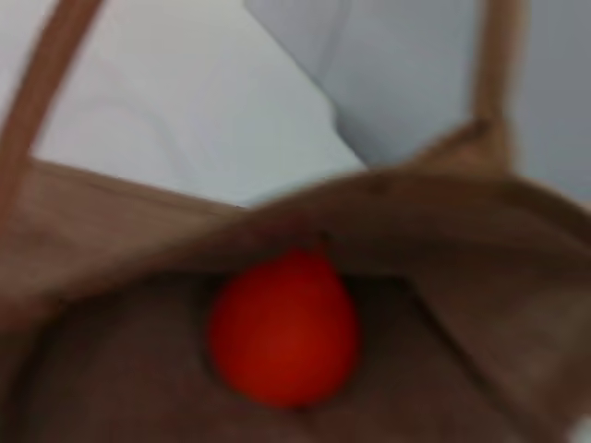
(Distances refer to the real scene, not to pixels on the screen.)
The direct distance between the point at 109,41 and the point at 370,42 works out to 9.5 in.
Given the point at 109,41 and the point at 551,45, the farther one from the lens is the point at 109,41.
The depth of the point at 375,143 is 20.7 in.
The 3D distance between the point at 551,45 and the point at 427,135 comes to 5.0 in.
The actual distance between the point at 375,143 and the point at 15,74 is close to 12.4 in.
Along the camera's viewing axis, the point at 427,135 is 18.7 in out.
